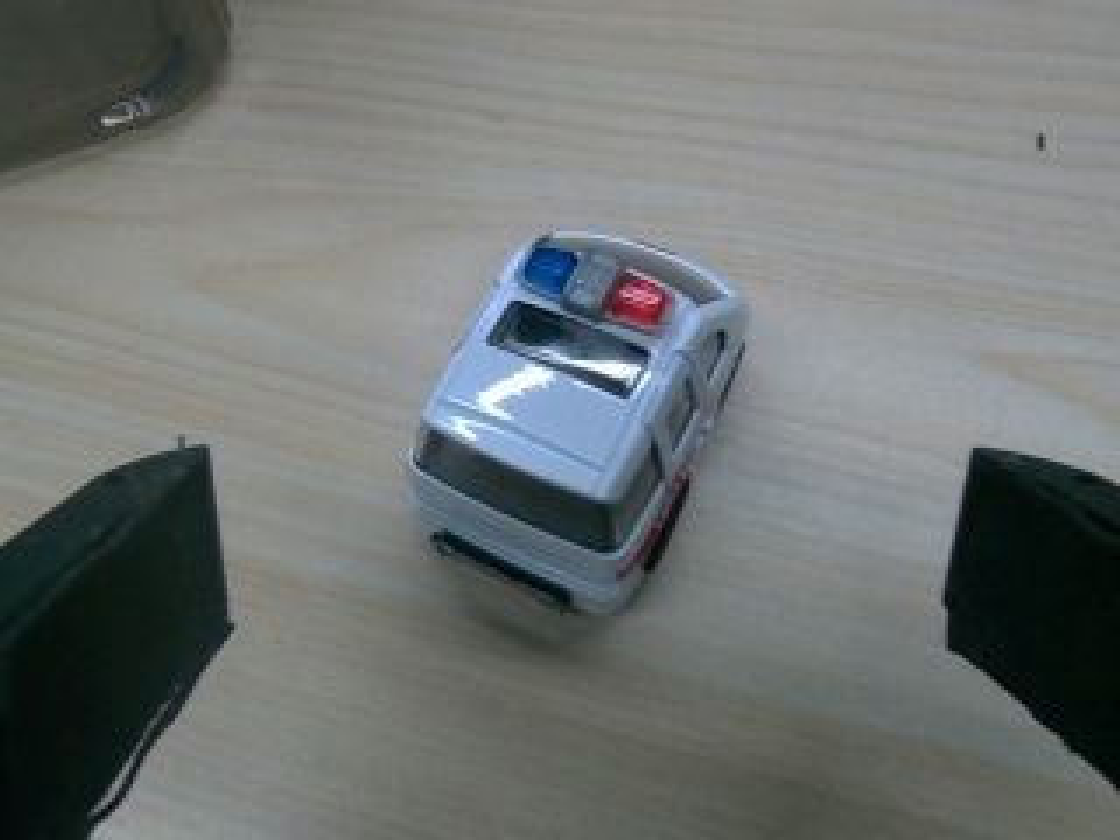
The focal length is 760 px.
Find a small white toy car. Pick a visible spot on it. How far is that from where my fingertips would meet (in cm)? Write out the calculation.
Where the fingertips would meet: pixel (576, 464), depth ≈ 11.2 cm
Small white toy car: pixel (575, 400), depth ≈ 9.6 cm
Forward = object depth - fingertip depth = 9.6 - 11.2 = -1.6 cm
Right of the fingertips ≈ -0.1 cm
Down from the fingertips ≈ -0.9 cm
Straight-line distance = √(forward² + right² + down²) = √((-1.6)² + (-0.1)² + (-0.9)²) = 1.8 cm
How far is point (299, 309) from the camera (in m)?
0.157
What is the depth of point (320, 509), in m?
0.137
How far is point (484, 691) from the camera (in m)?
0.121
